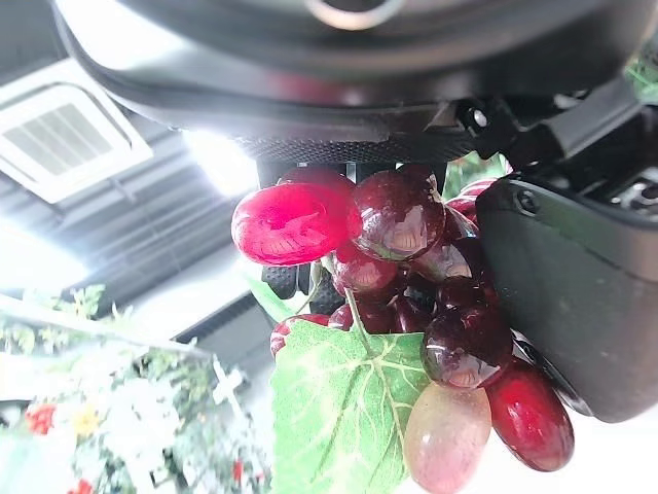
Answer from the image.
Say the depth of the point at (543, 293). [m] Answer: About 0.072 m from the camera.
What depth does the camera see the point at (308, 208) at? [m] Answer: It's roughly 0.086 m from the lens.
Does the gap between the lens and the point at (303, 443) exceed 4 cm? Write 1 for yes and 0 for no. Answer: 1
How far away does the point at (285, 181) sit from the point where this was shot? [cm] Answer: Somewhere near 9.6 cm.
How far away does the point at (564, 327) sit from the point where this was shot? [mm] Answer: That's 73 mm.
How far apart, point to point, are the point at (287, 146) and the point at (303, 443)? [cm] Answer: Straight line: 8.6 cm.
